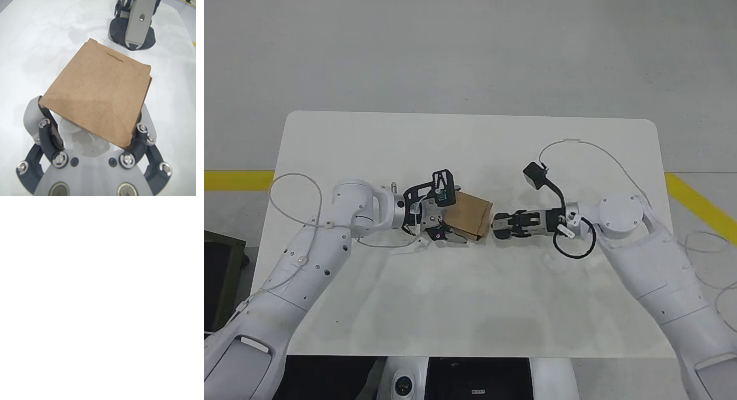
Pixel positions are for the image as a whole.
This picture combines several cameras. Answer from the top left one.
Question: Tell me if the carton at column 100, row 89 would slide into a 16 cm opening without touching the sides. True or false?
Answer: true

